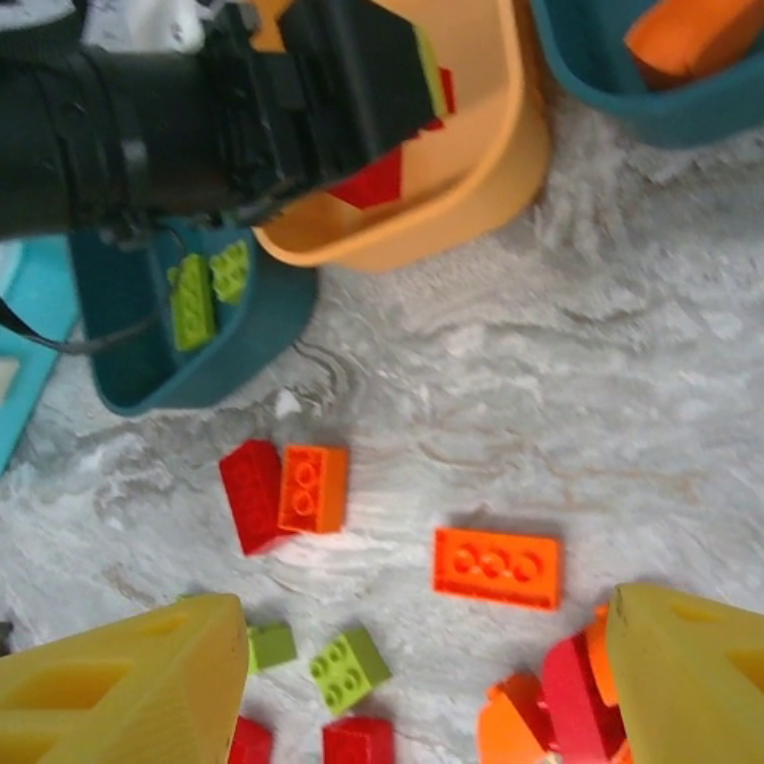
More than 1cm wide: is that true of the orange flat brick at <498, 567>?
Yep
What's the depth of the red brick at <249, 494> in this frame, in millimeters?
I'd say 376mm.
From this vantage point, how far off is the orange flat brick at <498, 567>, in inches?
Estimated at 11.6in.
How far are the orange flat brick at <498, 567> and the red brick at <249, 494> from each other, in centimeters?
16.4cm
